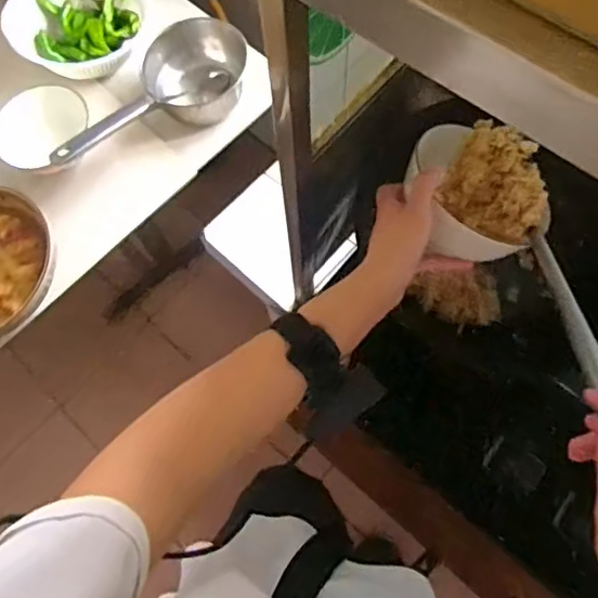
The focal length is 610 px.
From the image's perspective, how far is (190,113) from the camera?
860 millimetres

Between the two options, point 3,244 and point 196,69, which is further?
point 196,69

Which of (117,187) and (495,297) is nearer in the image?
(495,297)

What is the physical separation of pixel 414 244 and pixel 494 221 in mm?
88

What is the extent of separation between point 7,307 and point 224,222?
32.9 centimetres

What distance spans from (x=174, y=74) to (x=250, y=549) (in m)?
0.691

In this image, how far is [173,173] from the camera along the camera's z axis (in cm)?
88.6

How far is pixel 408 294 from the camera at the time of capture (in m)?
0.710

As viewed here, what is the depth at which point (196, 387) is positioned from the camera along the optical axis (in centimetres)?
43.8

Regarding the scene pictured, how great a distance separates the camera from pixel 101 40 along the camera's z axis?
90.7cm

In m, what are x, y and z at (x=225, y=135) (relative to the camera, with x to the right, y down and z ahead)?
(-0.111, -0.250, 0.897)

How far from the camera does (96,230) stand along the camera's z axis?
869 mm

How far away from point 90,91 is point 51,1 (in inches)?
6.47

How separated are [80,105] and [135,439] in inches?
23.45

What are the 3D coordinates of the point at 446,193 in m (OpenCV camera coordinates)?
(0.137, -0.100, 0.558)

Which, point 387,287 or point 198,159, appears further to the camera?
point 198,159

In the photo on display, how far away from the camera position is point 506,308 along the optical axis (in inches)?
28.68

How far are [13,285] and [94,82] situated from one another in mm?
349

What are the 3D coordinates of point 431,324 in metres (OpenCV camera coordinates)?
(0.155, 0.026, 0.721)

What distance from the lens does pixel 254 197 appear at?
94.8 centimetres

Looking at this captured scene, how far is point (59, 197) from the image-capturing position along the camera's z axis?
0.875m

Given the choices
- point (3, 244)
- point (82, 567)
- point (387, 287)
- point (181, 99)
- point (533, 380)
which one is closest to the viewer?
point (82, 567)

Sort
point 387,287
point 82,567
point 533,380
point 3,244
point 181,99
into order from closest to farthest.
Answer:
point 82,567 → point 387,287 → point 533,380 → point 3,244 → point 181,99
